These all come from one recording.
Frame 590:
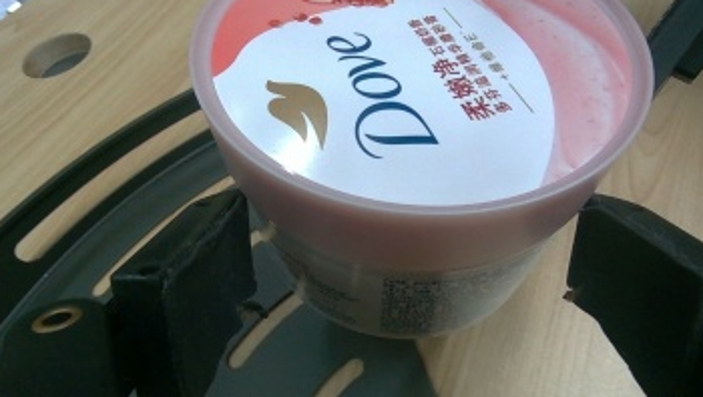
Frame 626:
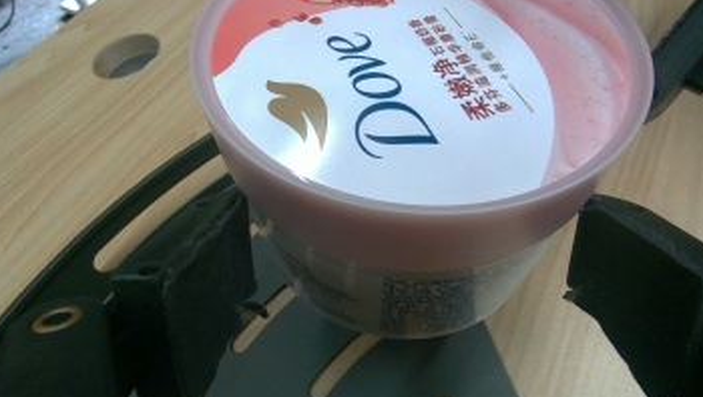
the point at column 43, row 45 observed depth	34.7 centimetres
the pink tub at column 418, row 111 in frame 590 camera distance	7.3 centimetres
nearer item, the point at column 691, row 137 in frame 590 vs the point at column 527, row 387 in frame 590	the point at column 527, row 387 in frame 590
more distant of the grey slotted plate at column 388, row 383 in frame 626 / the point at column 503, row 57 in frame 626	the grey slotted plate at column 388, row 383 in frame 626
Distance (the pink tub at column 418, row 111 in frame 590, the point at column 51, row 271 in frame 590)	21.8 centimetres
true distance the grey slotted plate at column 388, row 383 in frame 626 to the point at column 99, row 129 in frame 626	23.7 centimetres
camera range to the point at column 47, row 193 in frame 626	25.7 centimetres
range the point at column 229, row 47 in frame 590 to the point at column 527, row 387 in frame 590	15.8 centimetres
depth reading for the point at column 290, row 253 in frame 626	9.3 centimetres
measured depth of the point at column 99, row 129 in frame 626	28.1 centimetres
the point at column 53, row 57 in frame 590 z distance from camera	33.7 centimetres
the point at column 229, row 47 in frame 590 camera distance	8.3 centimetres
